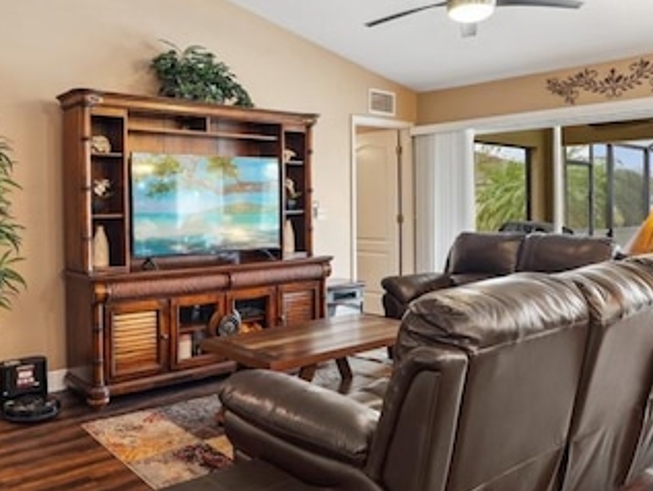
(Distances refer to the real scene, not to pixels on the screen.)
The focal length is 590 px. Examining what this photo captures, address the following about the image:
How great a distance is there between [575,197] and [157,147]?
4349 millimetres

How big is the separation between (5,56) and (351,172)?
11.7ft

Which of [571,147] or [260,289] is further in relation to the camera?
[571,147]

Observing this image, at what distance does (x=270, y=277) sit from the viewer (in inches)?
186

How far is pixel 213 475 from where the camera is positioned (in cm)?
188

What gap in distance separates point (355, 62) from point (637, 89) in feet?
8.69

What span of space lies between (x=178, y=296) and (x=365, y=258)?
11.9 ft

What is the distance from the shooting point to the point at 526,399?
1.87 meters

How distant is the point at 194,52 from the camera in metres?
4.61

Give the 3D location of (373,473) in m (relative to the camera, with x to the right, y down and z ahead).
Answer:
(0.12, 0.63, 1.70)

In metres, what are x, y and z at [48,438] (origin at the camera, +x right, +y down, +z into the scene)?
(-1.61, 1.10, 3.37)

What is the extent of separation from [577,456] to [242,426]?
1.24 metres

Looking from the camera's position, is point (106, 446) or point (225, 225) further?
point (225, 225)

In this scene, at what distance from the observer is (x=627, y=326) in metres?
2.19

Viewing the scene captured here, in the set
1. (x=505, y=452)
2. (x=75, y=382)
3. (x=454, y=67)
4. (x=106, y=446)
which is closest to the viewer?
(x=505, y=452)

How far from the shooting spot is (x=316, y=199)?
6073 millimetres

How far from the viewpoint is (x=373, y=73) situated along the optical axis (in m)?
6.45

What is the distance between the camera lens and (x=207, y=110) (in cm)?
443

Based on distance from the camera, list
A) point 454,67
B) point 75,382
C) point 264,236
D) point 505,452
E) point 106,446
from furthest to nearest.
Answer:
point 454,67, point 264,236, point 75,382, point 106,446, point 505,452

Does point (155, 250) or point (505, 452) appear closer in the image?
point (505, 452)

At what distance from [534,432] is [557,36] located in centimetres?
413

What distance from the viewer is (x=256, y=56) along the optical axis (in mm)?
5384

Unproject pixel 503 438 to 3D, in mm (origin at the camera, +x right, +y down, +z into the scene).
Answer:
(523, 572, 1863)
